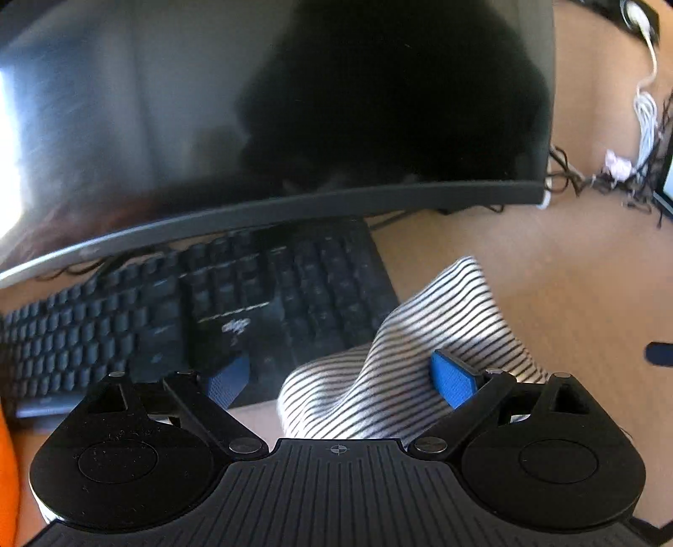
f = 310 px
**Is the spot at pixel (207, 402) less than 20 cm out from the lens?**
yes

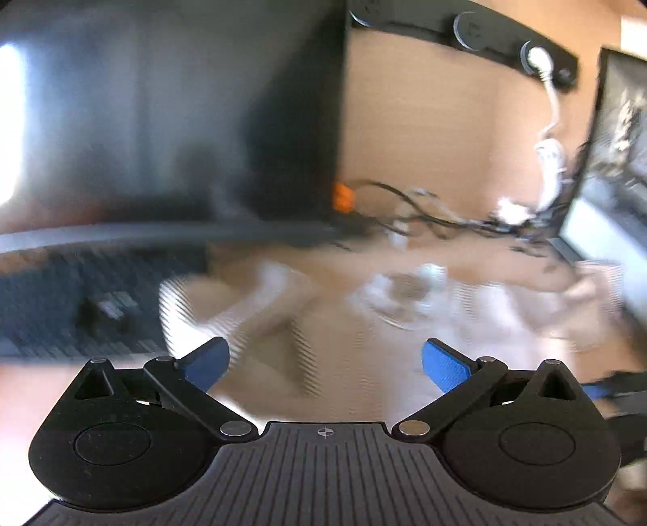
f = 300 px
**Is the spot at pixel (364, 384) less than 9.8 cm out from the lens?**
no

